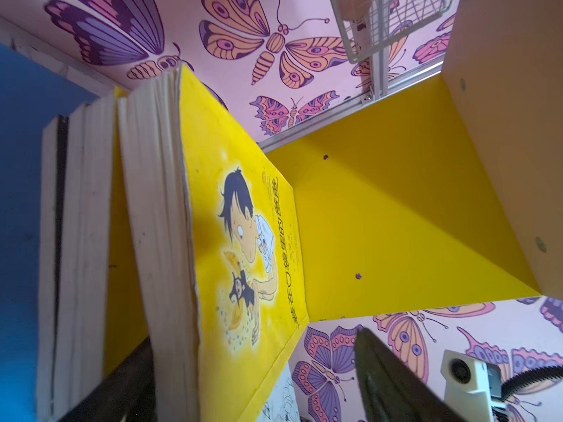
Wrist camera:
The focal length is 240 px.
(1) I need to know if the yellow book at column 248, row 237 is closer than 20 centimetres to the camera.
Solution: yes
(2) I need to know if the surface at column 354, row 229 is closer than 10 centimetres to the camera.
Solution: no
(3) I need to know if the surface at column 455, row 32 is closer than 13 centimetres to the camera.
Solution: no
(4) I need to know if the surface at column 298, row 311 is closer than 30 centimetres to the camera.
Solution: yes
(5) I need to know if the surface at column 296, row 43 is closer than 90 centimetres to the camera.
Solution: yes
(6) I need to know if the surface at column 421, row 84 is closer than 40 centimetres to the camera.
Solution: yes
